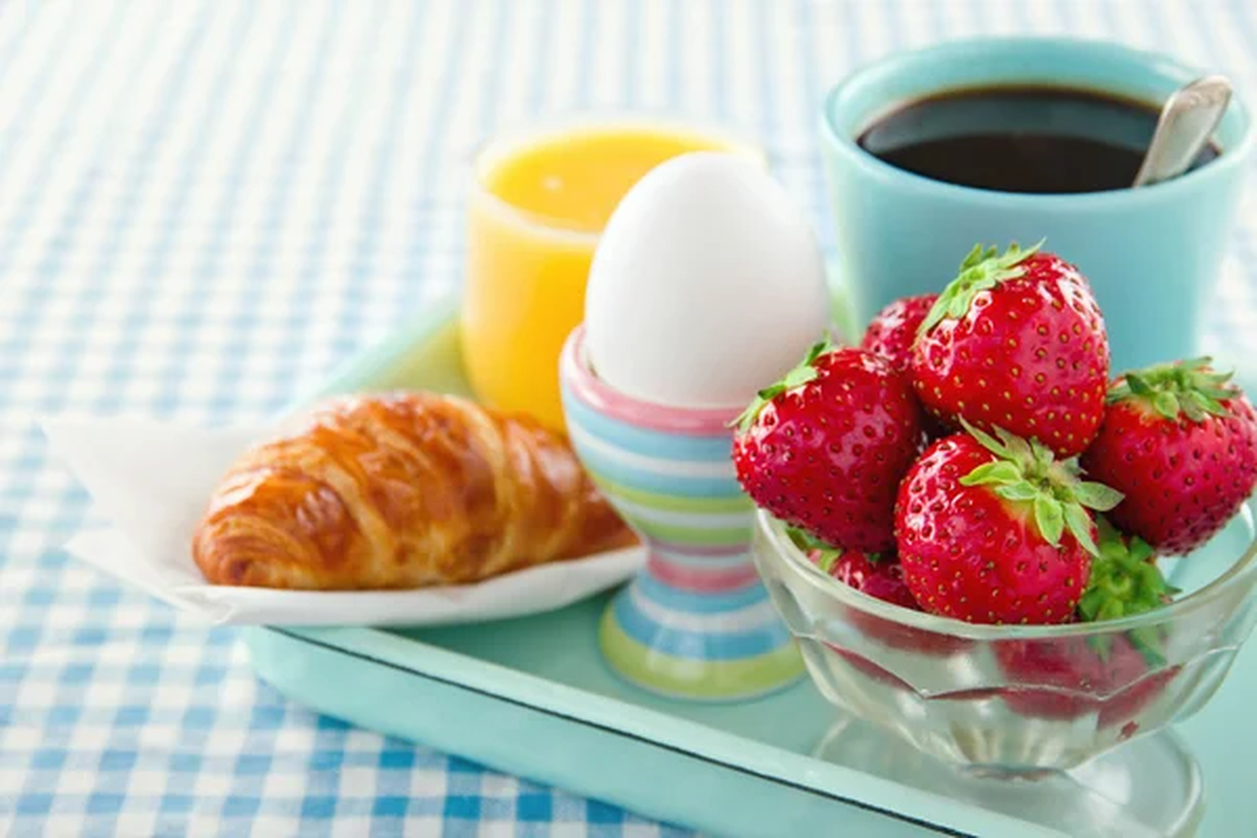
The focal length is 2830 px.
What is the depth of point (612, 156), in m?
0.628
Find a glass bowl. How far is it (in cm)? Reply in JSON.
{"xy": [1019, 665], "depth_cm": 47.5}
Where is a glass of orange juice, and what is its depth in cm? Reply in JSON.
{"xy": [549, 244], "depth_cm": 58.5}
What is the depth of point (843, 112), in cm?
57.0
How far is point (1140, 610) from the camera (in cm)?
48.2
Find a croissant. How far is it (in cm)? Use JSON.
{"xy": [403, 499], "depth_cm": 54.9}
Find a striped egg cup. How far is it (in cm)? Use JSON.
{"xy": [686, 545], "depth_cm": 54.6}
